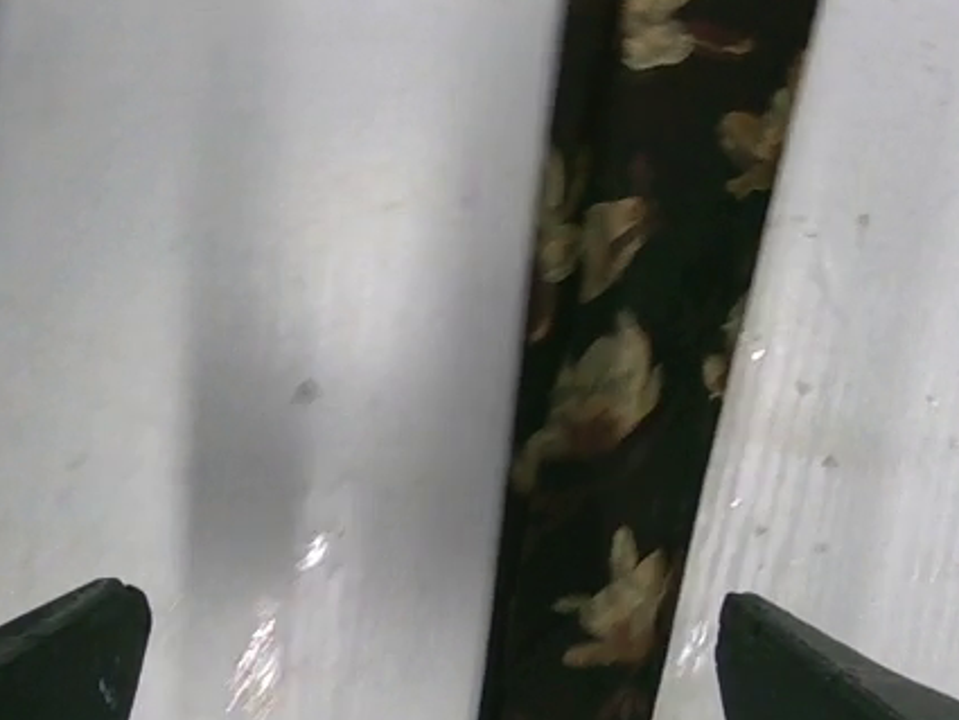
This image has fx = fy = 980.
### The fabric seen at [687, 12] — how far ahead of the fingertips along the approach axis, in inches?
4.5

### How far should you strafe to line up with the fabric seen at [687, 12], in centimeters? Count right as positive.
+4.8

